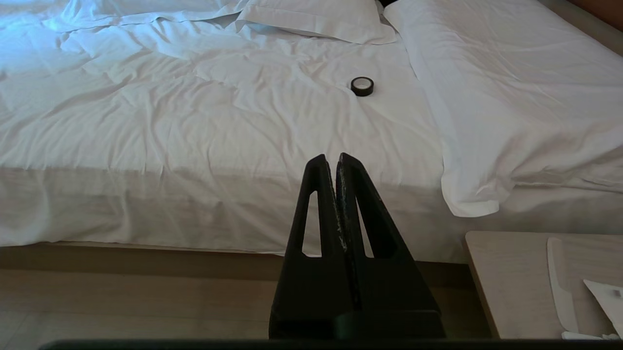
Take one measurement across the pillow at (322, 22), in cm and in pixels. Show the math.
True size ≈ 48.1 cm
Opposite edges: (236, 22), (380, 22)
Apparent size = 380 - 236 = 144 px
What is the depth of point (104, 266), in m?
1.050
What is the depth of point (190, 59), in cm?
87.7
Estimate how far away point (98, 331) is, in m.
0.935
